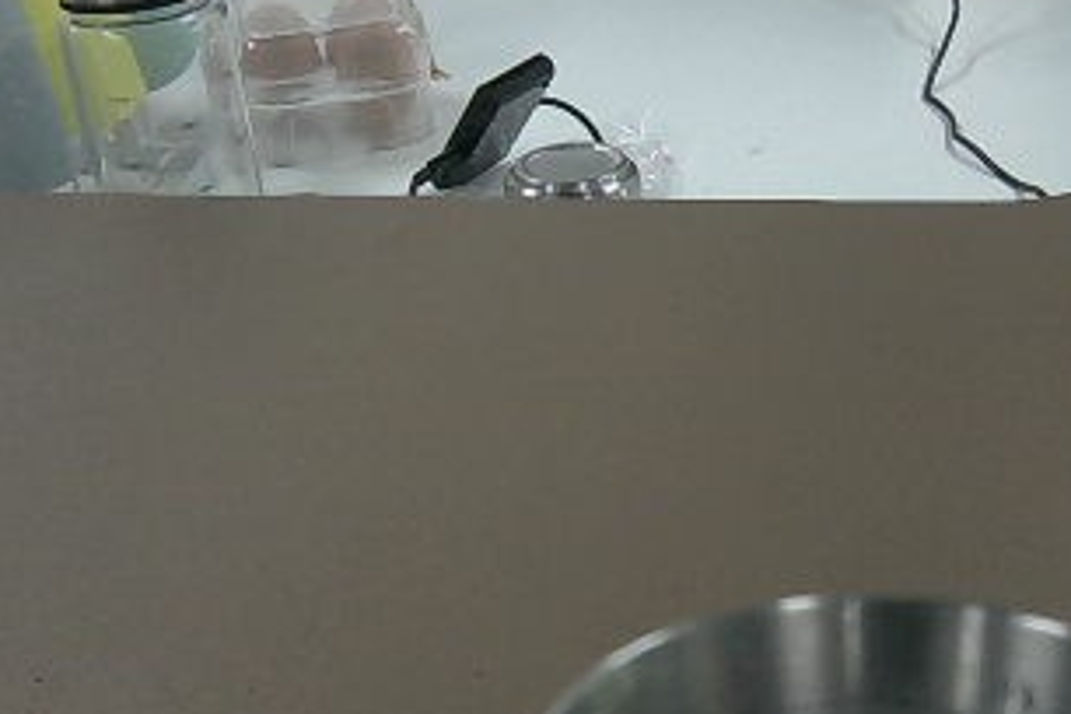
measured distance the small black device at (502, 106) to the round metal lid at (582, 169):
9.6 cm
